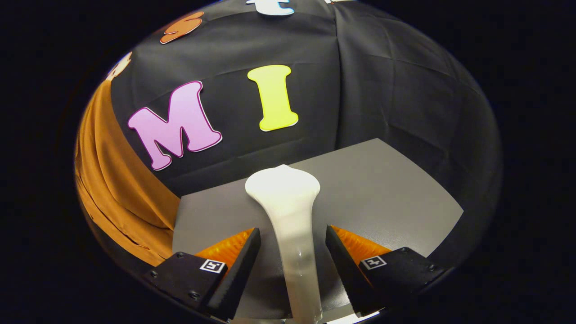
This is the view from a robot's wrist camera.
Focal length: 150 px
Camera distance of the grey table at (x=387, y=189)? 8.3 in.
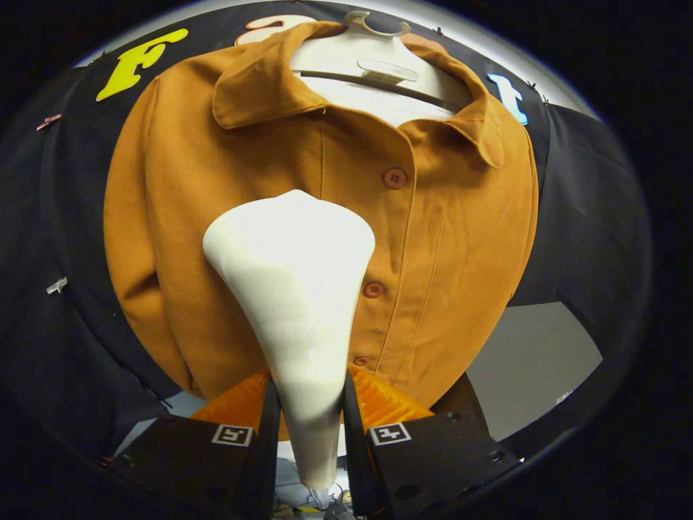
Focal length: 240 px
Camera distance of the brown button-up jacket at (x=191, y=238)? 5.1 in.
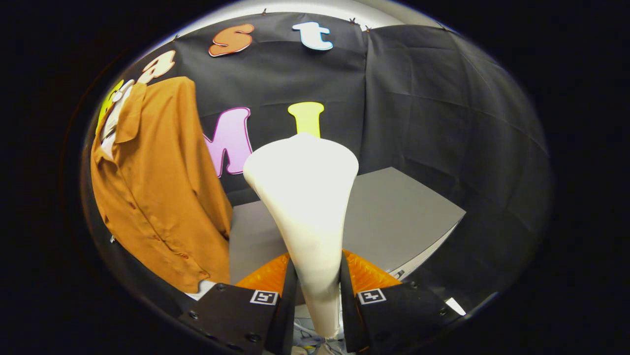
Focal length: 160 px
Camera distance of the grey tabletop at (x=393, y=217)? 12.5 in.
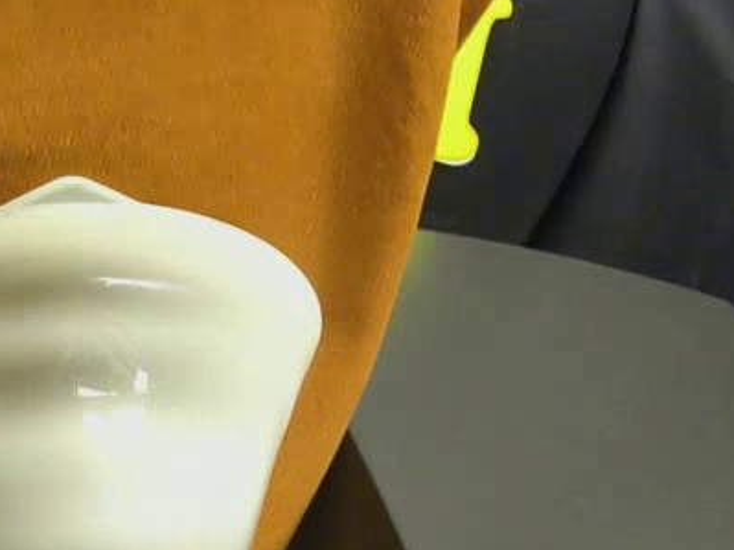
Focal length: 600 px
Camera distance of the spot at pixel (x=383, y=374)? 8.1 in.
